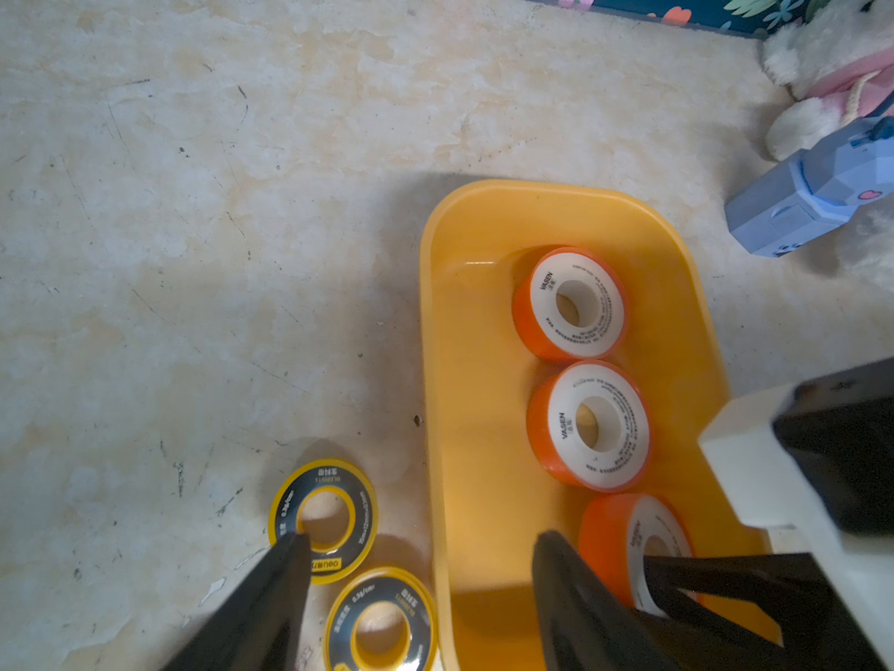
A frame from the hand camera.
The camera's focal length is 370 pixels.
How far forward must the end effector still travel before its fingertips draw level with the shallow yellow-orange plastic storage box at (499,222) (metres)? roughly 0.171 metres
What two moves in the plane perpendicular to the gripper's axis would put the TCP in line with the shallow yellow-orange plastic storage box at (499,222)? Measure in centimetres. 4.2 centimetres right, 4.3 centimetres up
